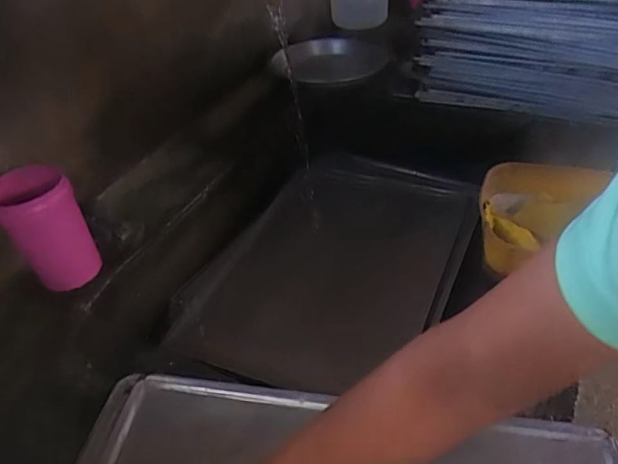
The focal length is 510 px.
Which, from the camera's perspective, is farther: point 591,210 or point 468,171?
point 468,171

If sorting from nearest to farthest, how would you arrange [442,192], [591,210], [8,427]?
[591,210] < [8,427] < [442,192]

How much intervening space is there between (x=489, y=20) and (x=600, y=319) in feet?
2.413

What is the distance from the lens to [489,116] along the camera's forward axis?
0.867 metres

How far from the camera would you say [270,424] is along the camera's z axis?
472 millimetres

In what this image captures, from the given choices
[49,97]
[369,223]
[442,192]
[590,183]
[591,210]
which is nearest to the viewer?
[591,210]

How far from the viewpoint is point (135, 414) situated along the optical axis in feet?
1.656

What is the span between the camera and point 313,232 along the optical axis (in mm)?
1012

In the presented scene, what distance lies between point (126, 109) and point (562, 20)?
82.5cm

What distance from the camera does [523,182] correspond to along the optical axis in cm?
66.2

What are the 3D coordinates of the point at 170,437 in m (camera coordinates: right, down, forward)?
(-0.130, 0.192, 0.485)

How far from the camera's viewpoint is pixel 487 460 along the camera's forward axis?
1.427ft

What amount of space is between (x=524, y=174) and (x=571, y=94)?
0.245m

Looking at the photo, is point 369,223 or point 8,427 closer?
point 8,427

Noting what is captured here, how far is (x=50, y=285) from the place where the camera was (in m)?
0.649

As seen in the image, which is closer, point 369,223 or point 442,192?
point 442,192

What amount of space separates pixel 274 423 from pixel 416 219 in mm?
625

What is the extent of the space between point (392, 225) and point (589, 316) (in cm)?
78.3

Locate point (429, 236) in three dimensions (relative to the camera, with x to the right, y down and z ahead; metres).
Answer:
(0.243, 0.010, 1.027)

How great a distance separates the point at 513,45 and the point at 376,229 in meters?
0.405

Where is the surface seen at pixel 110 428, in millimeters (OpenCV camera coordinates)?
(-191, 190, 500)

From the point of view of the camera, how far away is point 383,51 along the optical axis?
1.016 m

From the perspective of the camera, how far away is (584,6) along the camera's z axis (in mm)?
785
